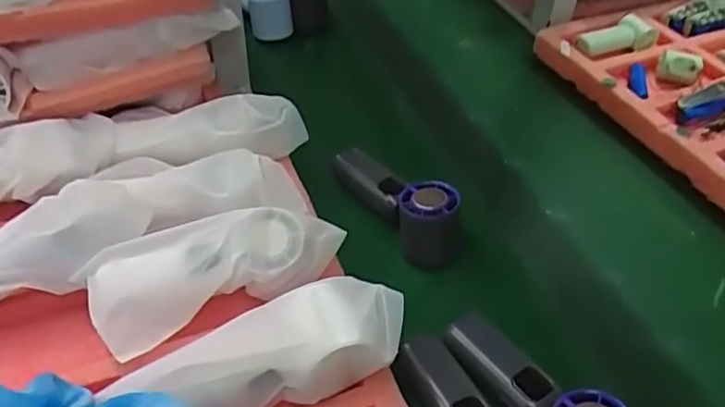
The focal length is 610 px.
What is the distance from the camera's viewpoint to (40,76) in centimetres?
52.1

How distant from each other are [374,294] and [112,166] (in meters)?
0.258

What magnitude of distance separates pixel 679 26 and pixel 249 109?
0.590 meters

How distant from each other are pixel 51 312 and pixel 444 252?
1.074ft

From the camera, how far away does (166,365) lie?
376 millimetres

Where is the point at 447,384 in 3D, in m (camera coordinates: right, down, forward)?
(0.065, 0.138, 0.466)

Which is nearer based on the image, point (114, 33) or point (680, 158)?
point (114, 33)

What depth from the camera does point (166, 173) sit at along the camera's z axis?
1.692ft

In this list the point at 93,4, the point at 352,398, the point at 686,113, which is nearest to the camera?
the point at 352,398

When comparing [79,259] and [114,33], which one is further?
[114,33]

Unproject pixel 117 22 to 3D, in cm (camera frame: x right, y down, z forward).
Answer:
(-21.8, -16.1, 54.2)

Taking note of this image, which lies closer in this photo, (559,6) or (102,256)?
(102,256)

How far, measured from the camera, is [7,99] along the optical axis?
1.621 feet

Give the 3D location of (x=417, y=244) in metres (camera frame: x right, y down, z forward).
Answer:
(0.050, 0.038, 0.556)

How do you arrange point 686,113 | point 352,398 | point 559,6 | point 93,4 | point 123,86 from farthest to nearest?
point 559,6 → point 686,113 → point 123,86 → point 93,4 → point 352,398

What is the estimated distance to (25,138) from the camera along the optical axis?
508mm

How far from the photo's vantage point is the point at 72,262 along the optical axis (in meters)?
0.439

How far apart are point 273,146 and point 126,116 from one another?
151 mm

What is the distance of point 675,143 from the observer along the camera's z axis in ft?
2.022

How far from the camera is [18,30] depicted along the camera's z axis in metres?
0.488

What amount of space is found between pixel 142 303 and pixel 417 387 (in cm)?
20.1

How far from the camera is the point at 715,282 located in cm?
62.9

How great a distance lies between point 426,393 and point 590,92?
0.459m
